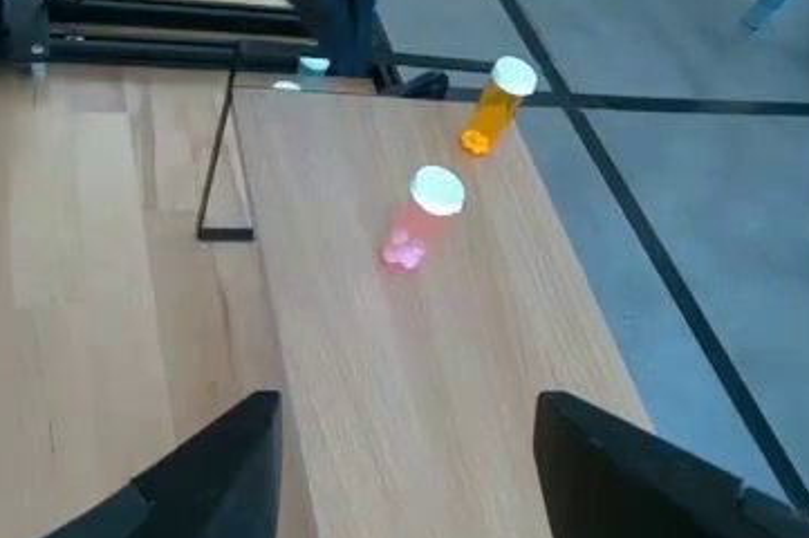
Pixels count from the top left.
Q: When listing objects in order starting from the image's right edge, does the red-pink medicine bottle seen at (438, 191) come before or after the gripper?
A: before
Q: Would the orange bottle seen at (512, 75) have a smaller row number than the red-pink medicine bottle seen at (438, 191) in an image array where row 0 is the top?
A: yes
